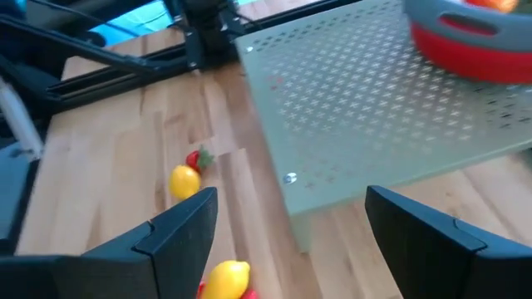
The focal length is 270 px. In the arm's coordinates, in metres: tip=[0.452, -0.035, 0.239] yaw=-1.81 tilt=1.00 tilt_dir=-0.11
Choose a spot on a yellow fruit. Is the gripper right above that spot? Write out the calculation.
Yellow fruit: pixel (228, 281)
Going straight down, the gripper lands at: (325, 288)
Offset right in the picture ≈ -0.102 m
Offset up in the picture ≈ 0.005 m
Picture right, in the arm's axes = (cos(yaw), sin(yaw)) = (cos(-1.81), sin(-1.81)) = (-0.237, -0.972)
Picture up, in the arm's axes = (-sin(yaw), cos(yaw)) = (0.972, -0.237)
Move = offset right × picture right + offset up × picture up = -0.102 × (-0.237, -0.972) + 0.005 × (0.972, -0.237) = (0.029, 0.098) m
Goal = tip + move = (0.452, -0.035) + (0.029, 0.098) = (0.481, 0.063) m
Length of the move = √(0.029² + 0.098²) = 0.102 m
Lined up (within 0.02 m)? 0.102 ≥ 0.02, so no
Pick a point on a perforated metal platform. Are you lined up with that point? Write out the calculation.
Perforated metal platform: pixel (374, 120)
Going straight down, the gripper lands at: (325, 288)
Offset right in the picture ≈ 0.061 m
Offset up in the picture ≈ 0.107 m
Picture right, in the arm's axes = (cos(yaw), sin(yaw)) = (cos(-1.81), sin(-1.81)) = (-0.237, -0.972)
Picture up, in the arm's axes = (-sin(yaw), cos(yaw)) = (0.972, -0.237)
Move = offset right × picture right + offset up × picture up = 0.061 × (-0.237, -0.972) + 0.107 × (0.972, -0.237) = (0.090, -0.085) m
Goal = tip + move = (0.452, -0.035) + (0.090, -0.085) = (0.542, -0.120) m
Length of the move = √(0.090² + (-0.085)²) = 0.124 m
Lined up (within 0.02 m)? 0.124 ≥ 0.02, so no
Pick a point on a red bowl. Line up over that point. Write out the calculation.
Red bowl: pixel (480, 63)
Going straight down, the gripper lands at: (325, 288)
Offset right in the picture ≈ 0.142 m
Offset up in the picture ≈ 0.125 m
Picture right, in the arm's axes = (cos(yaw), sin(yaw)) = (cos(-1.81), sin(-1.81)) = (-0.237, -0.972)
Picture up, in the arm's axes = (-sin(yaw), cos(yaw)) = (0.972, -0.237)
Move = offset right × picture right + offset up × picture up = 0.142 × (-0.237, -0.972) + 0.125 × (0.972, -0.237) = (0.088, -0.168) m
Goal = tip + move = (0.452, -0.035) + (0.088, -0.168) = (0.540, -0.203) m
Length of the move = √(0.088² + (-0.168)²) = 0.190 m
Lined up to begin with (within 0.02 m)? 0.190 ≥ 0.02, so no
